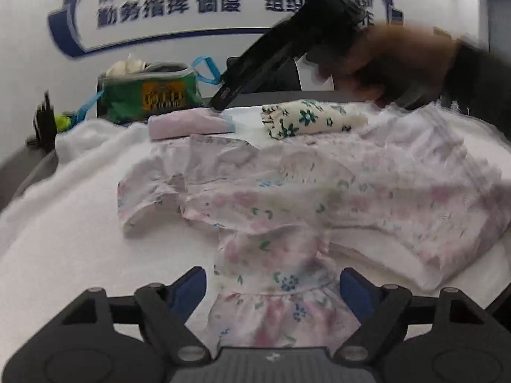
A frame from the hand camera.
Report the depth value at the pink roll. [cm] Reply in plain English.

From where the picture was taken, the pink roll is about 49.0 centimetres away.

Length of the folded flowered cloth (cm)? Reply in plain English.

A ruler laid along the folded flowered cloth would read about 18.2 centimetres.

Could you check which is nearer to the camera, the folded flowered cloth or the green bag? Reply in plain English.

In the depth comparison of the folded flowered cloth and the green bag, the closer one is the folded flowered cloth.

